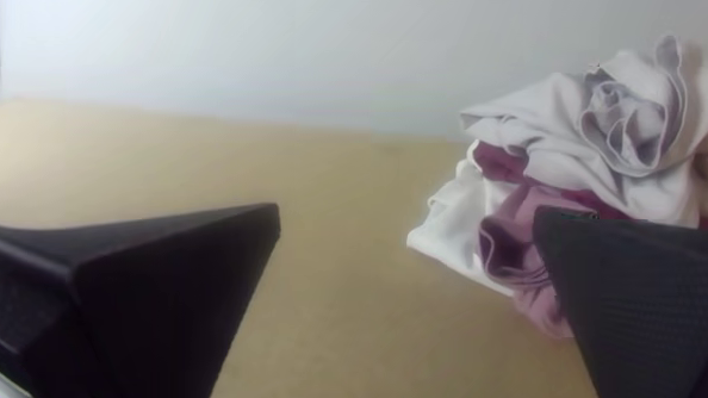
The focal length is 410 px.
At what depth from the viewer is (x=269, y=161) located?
493mm

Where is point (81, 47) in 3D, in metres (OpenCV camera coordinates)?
(-0.645, -0.301, 0.747)

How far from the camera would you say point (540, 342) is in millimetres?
246

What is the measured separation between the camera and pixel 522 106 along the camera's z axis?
315 mm

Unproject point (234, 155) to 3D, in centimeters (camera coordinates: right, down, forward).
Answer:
(-15.3, -5.0, 50.5)

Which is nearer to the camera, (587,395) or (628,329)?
(628,329)

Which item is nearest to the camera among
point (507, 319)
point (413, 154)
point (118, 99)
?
point (507, 319)

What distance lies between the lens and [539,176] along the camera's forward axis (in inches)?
10.87

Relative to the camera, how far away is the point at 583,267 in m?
0.082

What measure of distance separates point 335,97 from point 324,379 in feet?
1.657

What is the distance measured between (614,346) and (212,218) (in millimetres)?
90

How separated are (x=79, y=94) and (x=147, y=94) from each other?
0.251 metres

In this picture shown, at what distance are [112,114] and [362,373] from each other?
24.83 inches

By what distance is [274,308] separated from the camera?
0.286 metres

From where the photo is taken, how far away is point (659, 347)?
54 millimetres

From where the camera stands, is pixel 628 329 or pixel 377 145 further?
pixel 377 145

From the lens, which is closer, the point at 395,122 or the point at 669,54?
the point at 669,54

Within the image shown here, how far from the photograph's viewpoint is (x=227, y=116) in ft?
2.382

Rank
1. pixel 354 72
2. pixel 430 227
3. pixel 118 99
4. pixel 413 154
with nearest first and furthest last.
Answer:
pixel 430 227
pixel 413 154
pixel 354 72
pixel 118 99

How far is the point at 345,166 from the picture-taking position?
489mm

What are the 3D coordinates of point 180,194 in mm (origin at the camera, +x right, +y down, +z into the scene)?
(-188, 3, 418)

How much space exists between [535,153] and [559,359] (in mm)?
152

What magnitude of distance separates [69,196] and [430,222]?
1.306 feet
